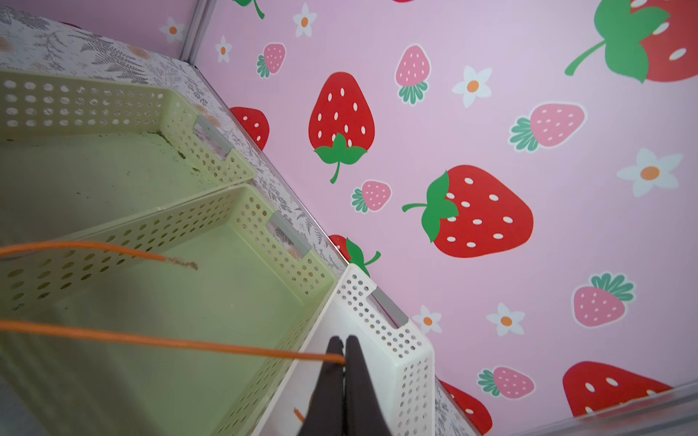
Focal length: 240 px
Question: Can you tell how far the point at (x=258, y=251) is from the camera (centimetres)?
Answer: 42.0 centimeters.

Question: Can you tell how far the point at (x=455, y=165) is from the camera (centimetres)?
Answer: 46.6 centimeters.

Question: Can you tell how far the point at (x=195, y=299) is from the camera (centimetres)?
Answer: 31.4 centimeters.

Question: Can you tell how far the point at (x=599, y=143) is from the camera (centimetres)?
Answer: 37.0 centimeters.

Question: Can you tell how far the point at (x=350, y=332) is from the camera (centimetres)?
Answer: 44.3 centimeters.

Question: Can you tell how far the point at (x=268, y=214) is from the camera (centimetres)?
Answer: 39.4 centimeters.

